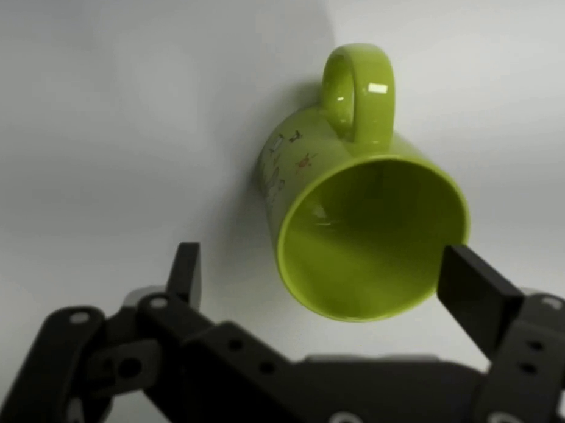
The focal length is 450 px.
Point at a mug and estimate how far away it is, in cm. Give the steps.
Position in the image: (370, 228)
Endpoints: (302, 109), (411, 308)
Span in pixels = √((411 − 302)² + (308 − 109)²) = 227 px
Actual span ≈ 11.8 cm
Distance from the camera = focal length × actual span / span in pixels = 450 × 11.8 / 227 = 23.4 cm
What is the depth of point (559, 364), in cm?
8.6
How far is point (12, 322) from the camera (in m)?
0.323
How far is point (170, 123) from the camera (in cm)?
26.2
